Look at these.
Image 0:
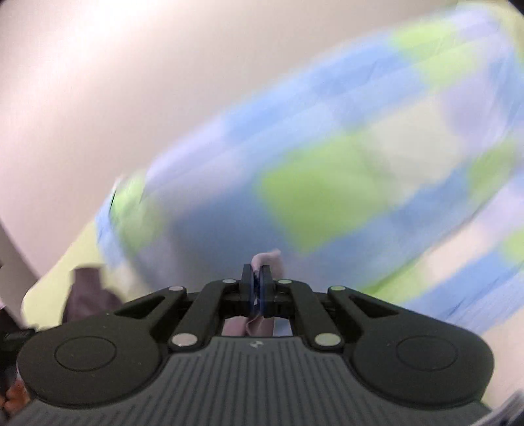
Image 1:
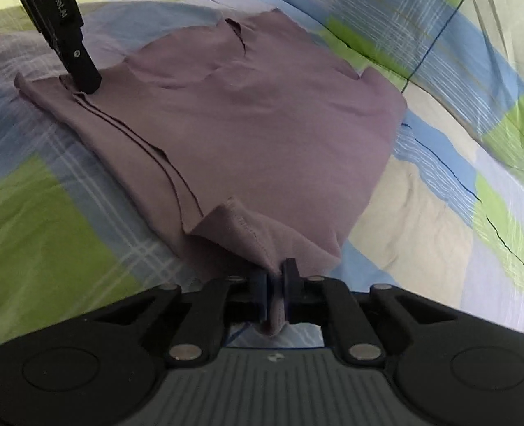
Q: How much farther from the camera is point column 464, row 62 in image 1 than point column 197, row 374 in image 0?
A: 30.3 centimeters.
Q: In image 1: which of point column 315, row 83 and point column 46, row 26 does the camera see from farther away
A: Point column 315, row 83.
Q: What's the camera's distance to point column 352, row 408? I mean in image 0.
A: 3.5 centimeters.
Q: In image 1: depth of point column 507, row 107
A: 35.3 centimeters.
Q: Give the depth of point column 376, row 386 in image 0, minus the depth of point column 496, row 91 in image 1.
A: -31.0 centimeters.
